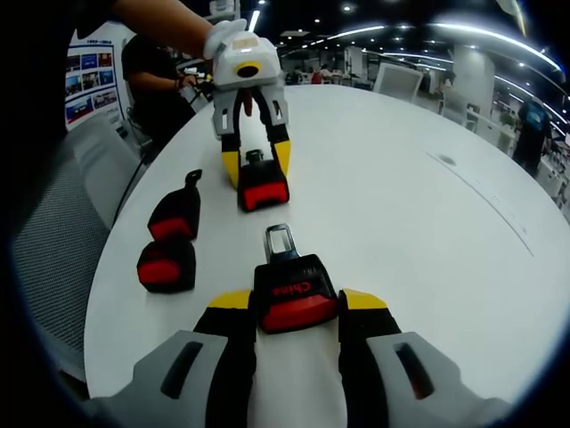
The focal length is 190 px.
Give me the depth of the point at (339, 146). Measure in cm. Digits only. 32.2
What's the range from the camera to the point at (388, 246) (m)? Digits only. 0.154
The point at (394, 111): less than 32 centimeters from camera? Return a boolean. false
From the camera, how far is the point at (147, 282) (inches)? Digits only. 4.7
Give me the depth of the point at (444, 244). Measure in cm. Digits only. 14.3
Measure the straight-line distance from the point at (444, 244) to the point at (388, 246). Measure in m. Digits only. 0.069
